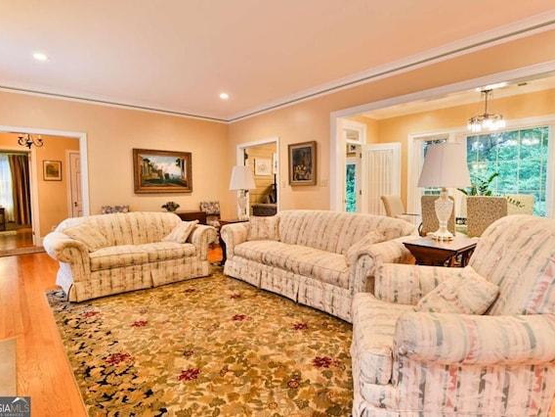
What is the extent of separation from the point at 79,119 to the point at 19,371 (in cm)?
403

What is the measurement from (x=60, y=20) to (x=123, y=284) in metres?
2.59

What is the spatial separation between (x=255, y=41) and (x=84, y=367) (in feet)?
10.3

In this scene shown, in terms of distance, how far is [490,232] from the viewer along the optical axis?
1891 millimetres

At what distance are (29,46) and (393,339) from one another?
4.25m

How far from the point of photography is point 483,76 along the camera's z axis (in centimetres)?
310

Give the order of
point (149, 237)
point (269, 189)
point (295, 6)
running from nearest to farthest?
point (295, 6), point (149, 237), point (269, 189)

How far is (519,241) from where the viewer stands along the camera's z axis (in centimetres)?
153

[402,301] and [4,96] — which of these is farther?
[4,96]

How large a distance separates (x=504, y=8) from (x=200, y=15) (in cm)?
254

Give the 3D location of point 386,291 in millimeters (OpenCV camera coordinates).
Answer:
(658, 498, 1914)

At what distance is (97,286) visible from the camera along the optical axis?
3.41 m

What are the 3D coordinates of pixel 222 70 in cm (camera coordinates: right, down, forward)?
(-70, -175, 407)

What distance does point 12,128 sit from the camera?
4.52 m

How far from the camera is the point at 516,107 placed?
15.7ft

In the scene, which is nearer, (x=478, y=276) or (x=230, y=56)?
(x=478, y=276)

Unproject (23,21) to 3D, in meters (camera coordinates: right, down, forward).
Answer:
(-2.21, -1.63, 2.81)

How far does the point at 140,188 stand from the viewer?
5625mm

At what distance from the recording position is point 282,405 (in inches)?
67.5

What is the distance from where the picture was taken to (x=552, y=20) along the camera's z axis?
2675 mm

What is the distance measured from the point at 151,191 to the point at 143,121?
3.99ft

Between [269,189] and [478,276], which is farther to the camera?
[269,189]

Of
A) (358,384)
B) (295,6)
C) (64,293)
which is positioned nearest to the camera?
(358,384)
